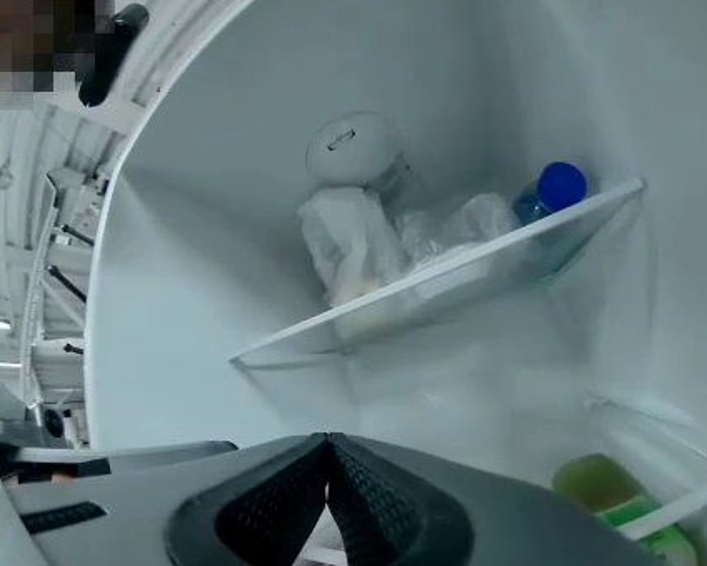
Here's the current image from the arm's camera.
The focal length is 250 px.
Prompt: How far does pixel <432, 142> lie from the point of view of this shot, in centimetres?
Response: Close to 33.6 cm.

Prompt: Give a pixel on the blue-capped bottle, and its distance along the optical axis in centimetres.
Response: <556, 192>, 18.9 cm

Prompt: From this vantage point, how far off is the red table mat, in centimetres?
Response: I can't find the red table mat in this picture.

